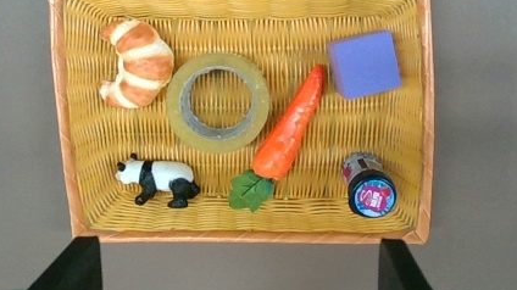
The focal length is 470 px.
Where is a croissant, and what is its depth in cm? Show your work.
Location: (145, 57)
Edge pixels: (135, 108), (137, 20)
Apparent span = sqrt((137 - 135)^2 + (108 - 20)^2) = 88 px
True span ≈ 9.6 cm
Distance from the camera = focal length * true span / apparent span = 470 * 9.6 / 88 = 51.3 cm
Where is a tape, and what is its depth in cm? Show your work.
Location: (207, 138)
Edge pixels: (167, 103), (270, 103)
Apparent span = 270 - 167 = 103 px
True span ≈ 11.0 cm
Distance from the camera = focal length * true span / apparent span = 470 * 11.0 / 103 = 50.2 cm
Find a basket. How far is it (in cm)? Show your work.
Location: (278, 24)
Edge pixels: (57, 112), (433, 112)
Apparent span = 433 - 57 = 376 px
True span ≈ 39.6 cm
Distance from the camera = focal length * true span / apparent span = 470 * 39.6 / 376 = 49.5 cm
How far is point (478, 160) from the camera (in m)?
0.572
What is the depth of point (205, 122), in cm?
56.3
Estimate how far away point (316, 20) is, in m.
0.546
